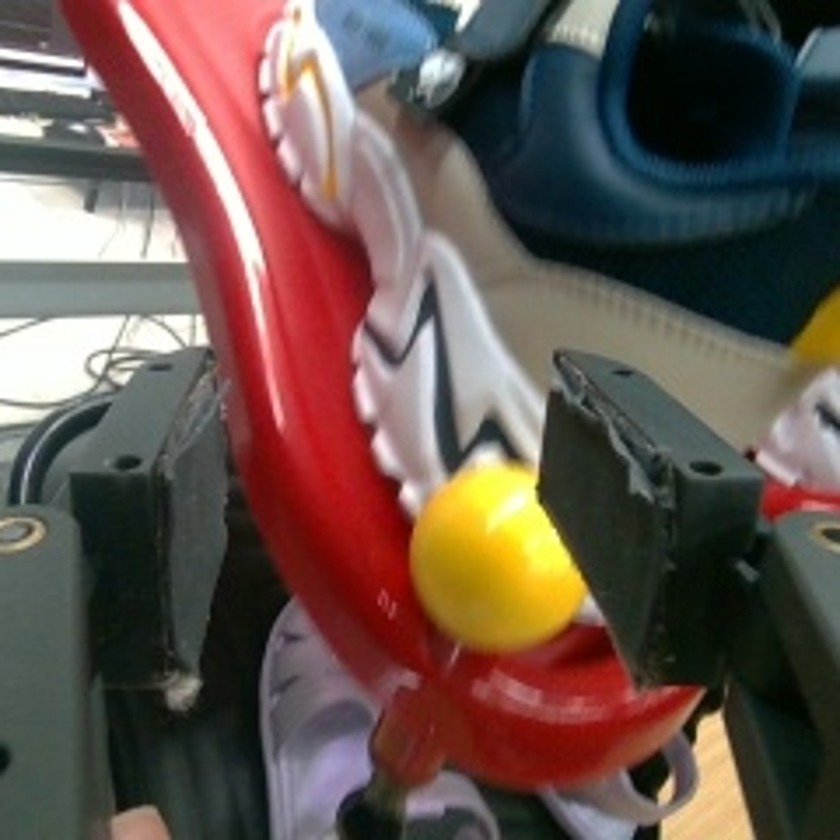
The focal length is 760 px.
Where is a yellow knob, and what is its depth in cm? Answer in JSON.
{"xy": [488, 561], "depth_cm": 12.6}
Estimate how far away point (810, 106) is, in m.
0.222
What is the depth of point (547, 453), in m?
0.105
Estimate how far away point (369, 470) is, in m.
0.167
